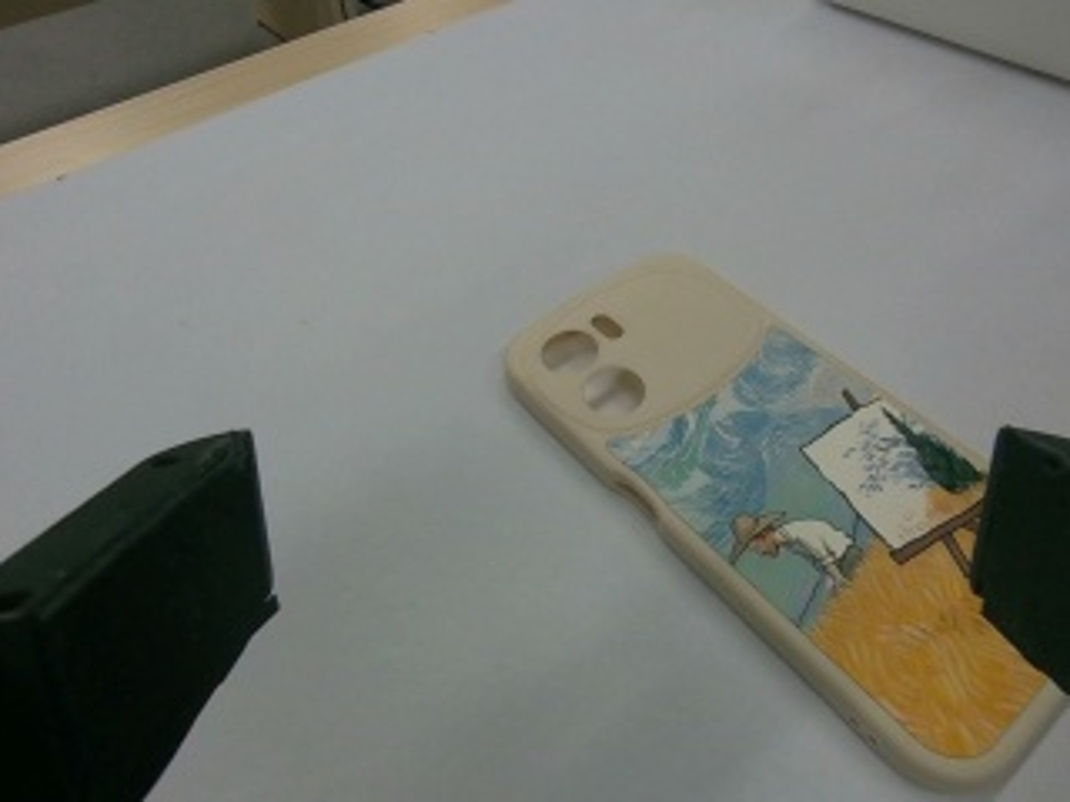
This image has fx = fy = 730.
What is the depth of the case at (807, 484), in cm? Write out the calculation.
Real span ≈ 17.1 cm
Opposite edges: (603, 285), (1049, 722)
Apparent span = √((1049 - 603)² + (722 - 285)²) = 624 px
Depth = focal length × real span / apparent span = 730 × 17.1 / 624 = 20.0 cm
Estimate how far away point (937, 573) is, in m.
0.180
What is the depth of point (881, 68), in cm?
36.4
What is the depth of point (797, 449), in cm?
20.4
